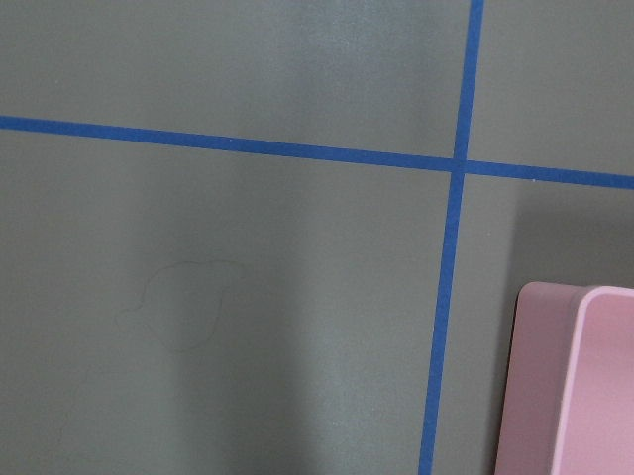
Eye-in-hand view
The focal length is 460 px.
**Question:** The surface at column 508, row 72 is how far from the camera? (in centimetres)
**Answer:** Roughly 34 centimetres from the viewpoint.

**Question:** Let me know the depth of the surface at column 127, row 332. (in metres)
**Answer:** About 0.36 metres.

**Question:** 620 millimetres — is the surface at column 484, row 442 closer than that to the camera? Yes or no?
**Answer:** Yes.

